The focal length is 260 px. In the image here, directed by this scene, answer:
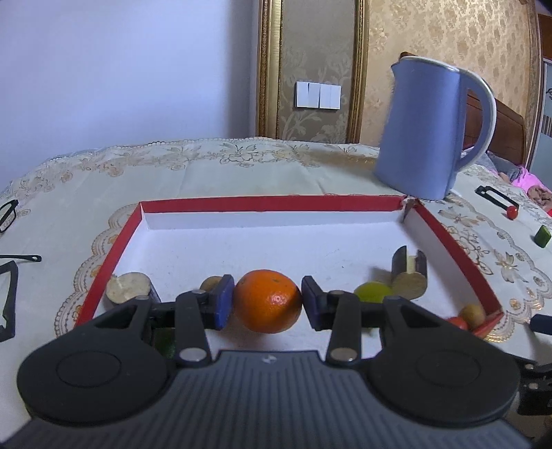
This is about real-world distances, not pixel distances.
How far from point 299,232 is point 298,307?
0.441 feet

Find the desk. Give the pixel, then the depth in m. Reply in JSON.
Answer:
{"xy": [242, 173], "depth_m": 0.404}

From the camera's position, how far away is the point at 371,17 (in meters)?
0.719

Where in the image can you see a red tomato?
[456,323]

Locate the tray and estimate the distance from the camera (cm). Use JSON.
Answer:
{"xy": [452, 242], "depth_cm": 21.0}

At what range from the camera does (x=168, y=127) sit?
0.784m

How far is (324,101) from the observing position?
2.639 feet

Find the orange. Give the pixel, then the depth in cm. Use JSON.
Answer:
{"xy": [267, 301], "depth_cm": 12.9}

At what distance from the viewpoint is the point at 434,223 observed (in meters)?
0.241

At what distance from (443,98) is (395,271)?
11.48 inches

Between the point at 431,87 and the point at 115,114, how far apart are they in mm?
873

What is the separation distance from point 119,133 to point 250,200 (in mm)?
734

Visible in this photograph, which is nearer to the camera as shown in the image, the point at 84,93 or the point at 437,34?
the point at 84,93

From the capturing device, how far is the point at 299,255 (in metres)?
0.236

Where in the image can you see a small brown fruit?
(210, 282)

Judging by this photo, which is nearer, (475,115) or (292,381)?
(292,381)

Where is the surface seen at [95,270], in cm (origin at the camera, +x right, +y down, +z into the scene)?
(-16.5, 5.0, 20.1)

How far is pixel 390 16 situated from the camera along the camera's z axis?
0.729 m

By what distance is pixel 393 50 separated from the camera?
0.813 metres

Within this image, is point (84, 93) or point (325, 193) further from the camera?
point (84, 93)

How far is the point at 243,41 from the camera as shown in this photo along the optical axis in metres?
0.708

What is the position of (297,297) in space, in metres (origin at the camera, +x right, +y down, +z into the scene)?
(0.015, 0.043, 0.136)

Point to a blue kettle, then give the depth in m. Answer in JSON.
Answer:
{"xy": [427, 131], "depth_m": 0.321}
